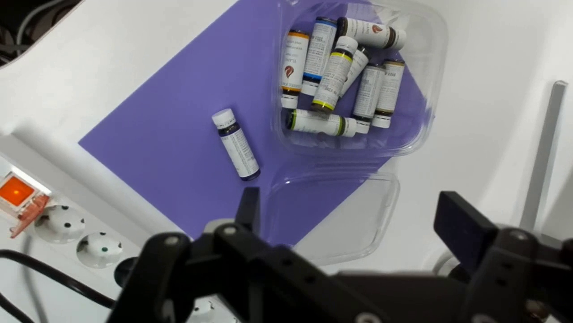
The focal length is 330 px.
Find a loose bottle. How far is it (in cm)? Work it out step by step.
Position in the image: (238, 148)
Endpoints: (219, 111), (252, 177)
Size in the image = sqrt((252 - 219)**2 + (177 - 111)**2) = 74 px
Physical size ~ 7.7 cm
Depth = focal length * physical size / size in the image = 330 * 7.7 / 74 = 34.3 cm
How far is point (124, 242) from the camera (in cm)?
32.6
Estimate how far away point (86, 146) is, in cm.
32.1
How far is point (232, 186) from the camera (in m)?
0.377
